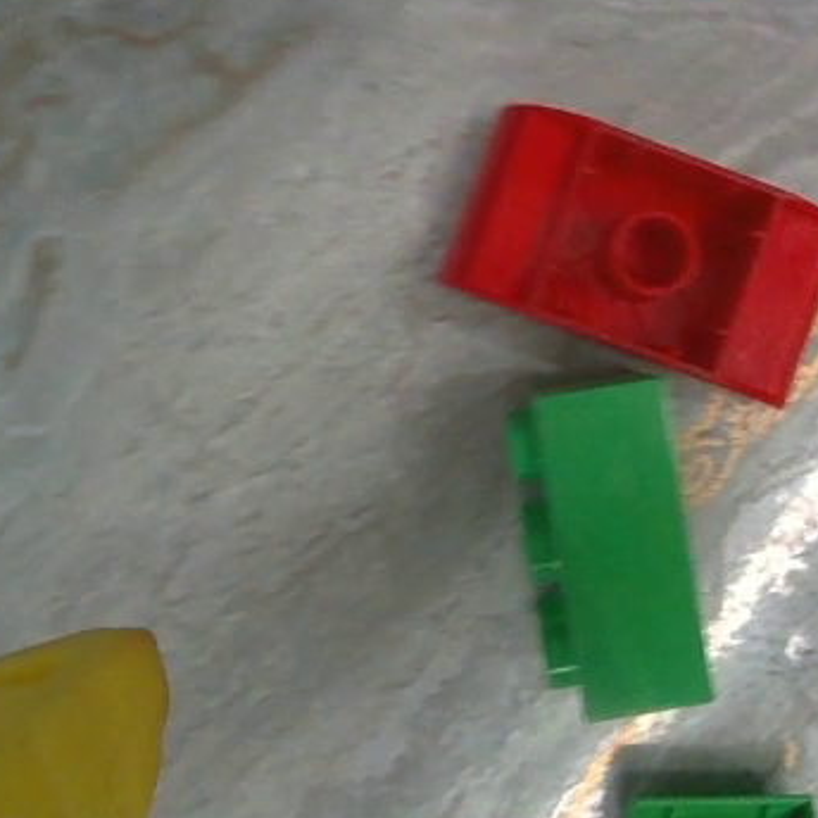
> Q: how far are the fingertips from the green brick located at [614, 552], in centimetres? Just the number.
4.3
